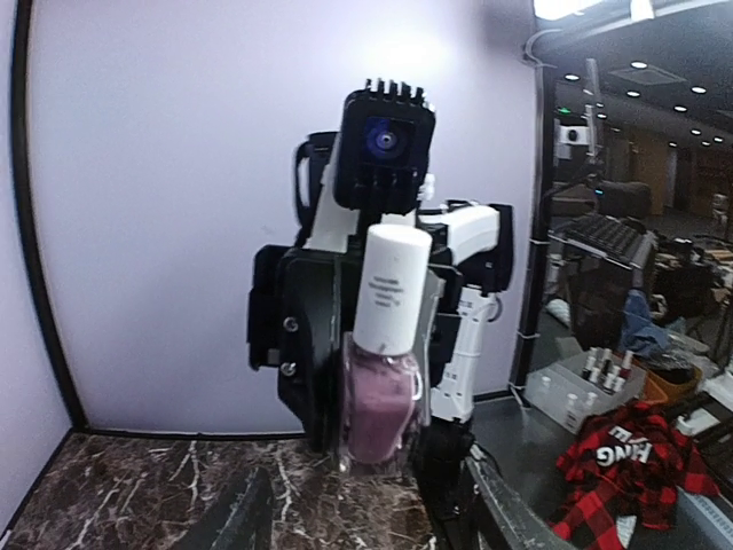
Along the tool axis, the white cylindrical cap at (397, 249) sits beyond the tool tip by 0.023 m.
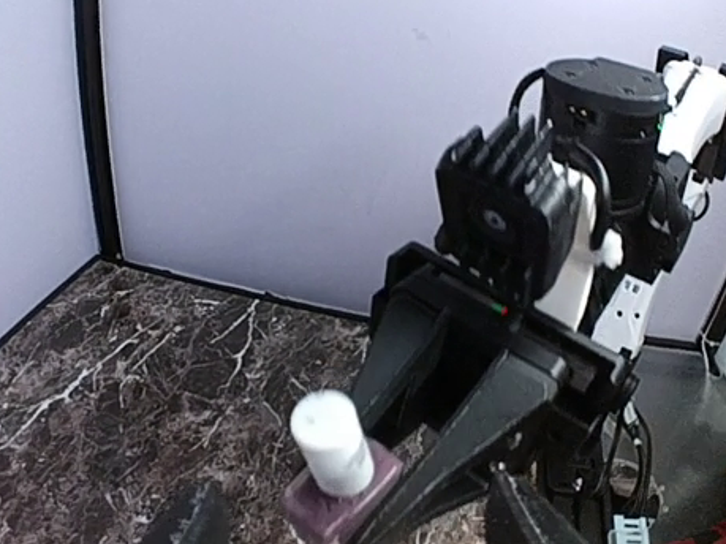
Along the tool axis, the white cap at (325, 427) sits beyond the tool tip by 0.026 m.
